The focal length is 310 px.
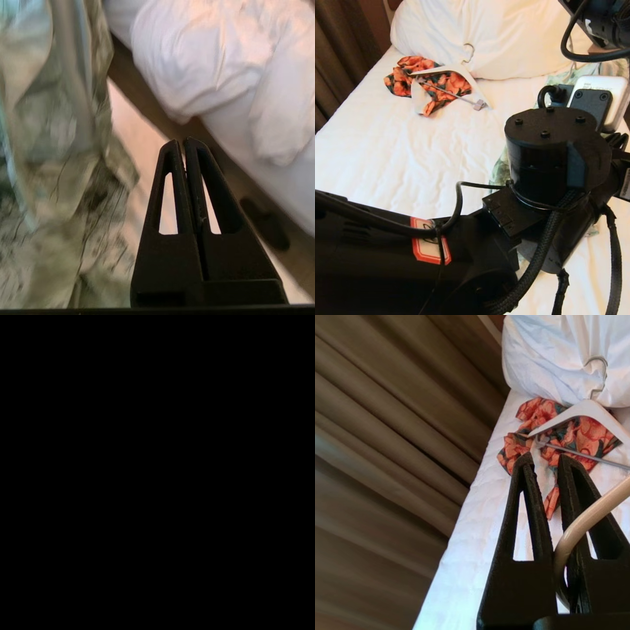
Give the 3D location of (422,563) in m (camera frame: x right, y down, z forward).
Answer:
(-0.248, 0.461, 1.635)

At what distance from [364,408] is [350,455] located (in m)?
0.24

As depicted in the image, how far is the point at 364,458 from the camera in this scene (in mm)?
1454

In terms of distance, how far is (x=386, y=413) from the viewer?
155.6 cm

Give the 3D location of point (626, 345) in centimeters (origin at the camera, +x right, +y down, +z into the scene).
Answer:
(32.0, -26.8, 60.8)

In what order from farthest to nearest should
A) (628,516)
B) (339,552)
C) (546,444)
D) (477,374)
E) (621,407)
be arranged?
(477,374) > (339,552) > (546,444) > (621,407) > (628,516)

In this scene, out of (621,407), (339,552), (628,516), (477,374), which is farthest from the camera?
(477,374)

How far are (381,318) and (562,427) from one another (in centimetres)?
129.3

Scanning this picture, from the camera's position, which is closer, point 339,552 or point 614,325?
point 614,325

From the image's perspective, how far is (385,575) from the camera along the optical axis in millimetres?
1515

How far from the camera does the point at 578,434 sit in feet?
2.47

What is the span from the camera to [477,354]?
1933 mm

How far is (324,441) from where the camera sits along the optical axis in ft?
4.49

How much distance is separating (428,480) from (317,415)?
0.55 metres

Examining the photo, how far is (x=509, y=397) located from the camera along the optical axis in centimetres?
123.8

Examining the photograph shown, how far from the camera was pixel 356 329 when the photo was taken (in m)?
1.59

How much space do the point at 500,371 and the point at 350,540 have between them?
125.3 cm

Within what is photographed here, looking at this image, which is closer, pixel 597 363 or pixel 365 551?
pixel 597 363

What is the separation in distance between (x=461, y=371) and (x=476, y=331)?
0.849 feet

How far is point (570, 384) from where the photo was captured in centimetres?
75.8

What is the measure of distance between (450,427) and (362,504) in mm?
601

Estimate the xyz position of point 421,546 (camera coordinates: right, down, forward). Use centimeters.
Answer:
(-25.3, 37.8, 165.5)

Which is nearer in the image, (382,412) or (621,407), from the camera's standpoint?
(621,407)
